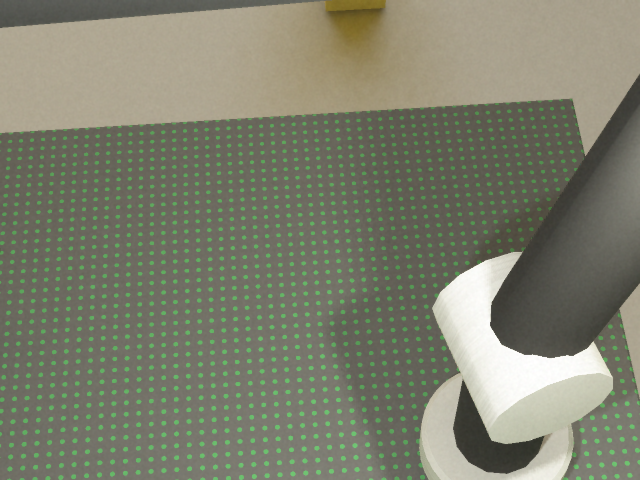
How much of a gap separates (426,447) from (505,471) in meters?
0.060

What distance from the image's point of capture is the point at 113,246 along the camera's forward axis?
41.72 inches

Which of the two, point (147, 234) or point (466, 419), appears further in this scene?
point (147, 234)

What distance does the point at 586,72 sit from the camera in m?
2.159

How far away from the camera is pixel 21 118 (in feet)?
6.948

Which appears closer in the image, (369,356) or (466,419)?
(466,419)

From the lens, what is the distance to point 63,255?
3.463 ft

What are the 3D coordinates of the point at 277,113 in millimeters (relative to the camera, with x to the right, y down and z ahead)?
(-72, -214, 2118)

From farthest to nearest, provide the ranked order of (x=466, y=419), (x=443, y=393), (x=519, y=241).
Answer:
1. (x=519, y=241)
2. (x=443, y=393)
3. (x=466, y=419)

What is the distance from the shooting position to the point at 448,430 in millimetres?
930

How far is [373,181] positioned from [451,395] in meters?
0.230

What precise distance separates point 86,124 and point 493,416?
1459 millimetres

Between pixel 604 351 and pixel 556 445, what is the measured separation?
0.115 metres

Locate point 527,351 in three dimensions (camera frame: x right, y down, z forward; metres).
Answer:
(0.126, 0.068, 0.763)

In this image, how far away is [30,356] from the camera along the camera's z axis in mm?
1005

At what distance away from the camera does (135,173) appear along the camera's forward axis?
110.0 centimetres

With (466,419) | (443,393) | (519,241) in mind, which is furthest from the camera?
(519,241)

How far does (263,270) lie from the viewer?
1046 mm

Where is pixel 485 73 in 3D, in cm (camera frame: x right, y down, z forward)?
(28.6, -28.7, 216.0)

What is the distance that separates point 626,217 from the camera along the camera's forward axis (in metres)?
0.660

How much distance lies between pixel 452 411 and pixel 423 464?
0.151ft

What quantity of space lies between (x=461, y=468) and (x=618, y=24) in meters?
1.477

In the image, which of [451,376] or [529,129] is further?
[529,129]
